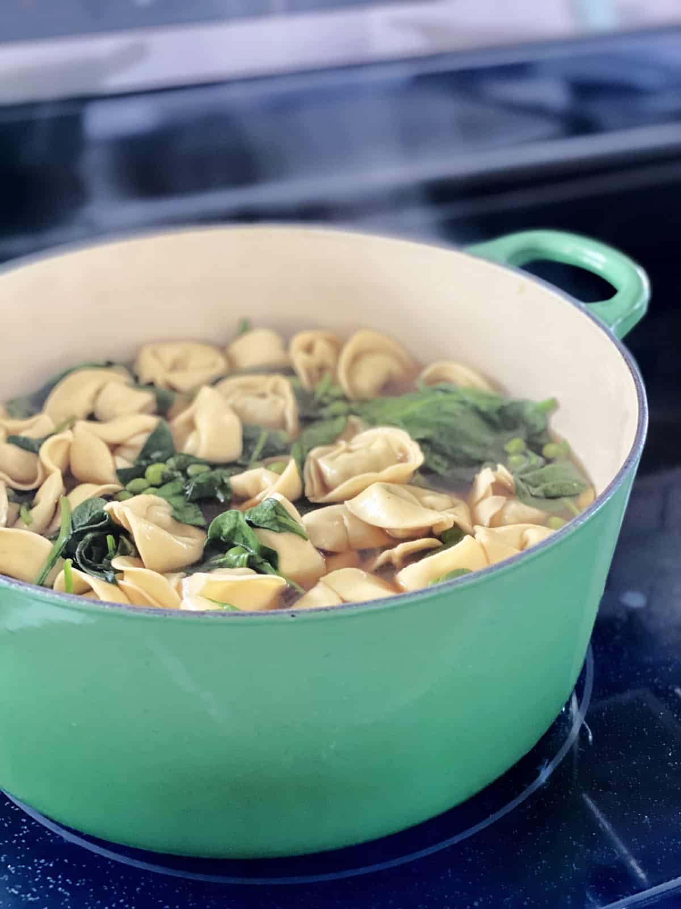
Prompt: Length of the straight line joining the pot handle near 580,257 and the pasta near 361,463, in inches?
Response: Around 4.4 in, point to point.

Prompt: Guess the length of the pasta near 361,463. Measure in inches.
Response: Around 1.6 in long.

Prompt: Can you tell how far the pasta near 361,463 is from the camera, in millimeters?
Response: 540 mm.

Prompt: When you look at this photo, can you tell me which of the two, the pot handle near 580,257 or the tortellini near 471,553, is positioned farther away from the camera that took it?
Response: the pot handle

